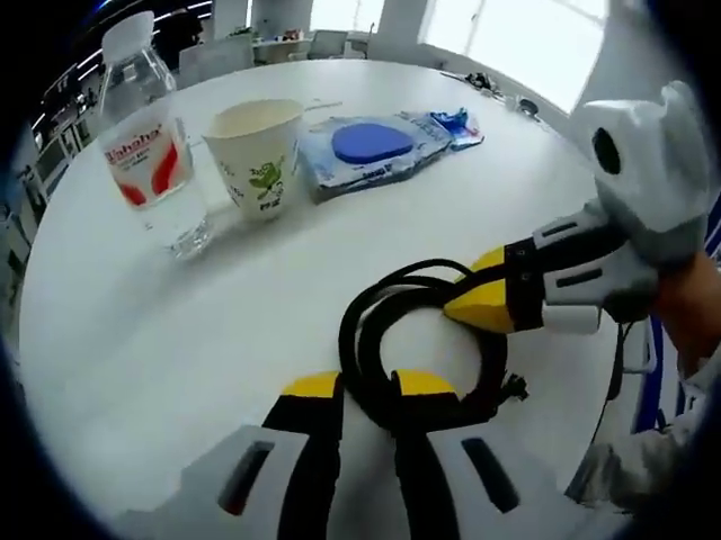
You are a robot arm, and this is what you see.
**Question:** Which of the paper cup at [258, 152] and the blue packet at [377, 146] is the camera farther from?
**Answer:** The blue packet.

